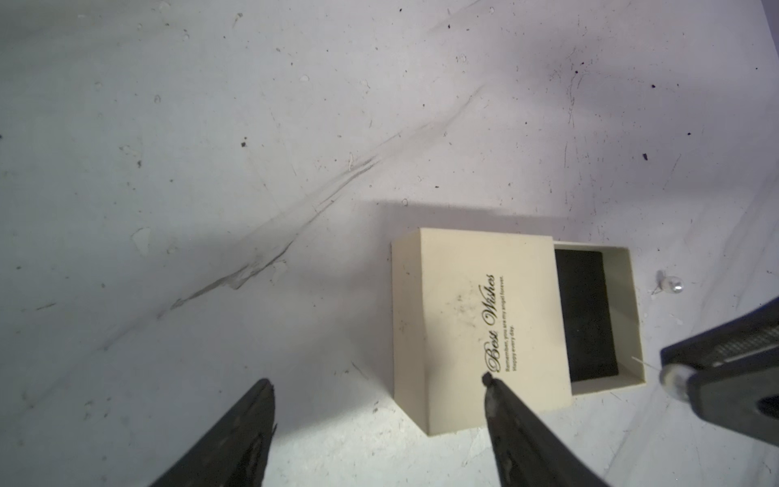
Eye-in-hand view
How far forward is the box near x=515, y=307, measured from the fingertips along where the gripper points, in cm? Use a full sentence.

Only counting the approach direction, the box near x=515, y=307 is forward of the fingertip plane by 4.1cm.

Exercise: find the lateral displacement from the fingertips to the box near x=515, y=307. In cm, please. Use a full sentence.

To be in line with the box near x=515, y=307, the fingertips should slide 6.3cm right.

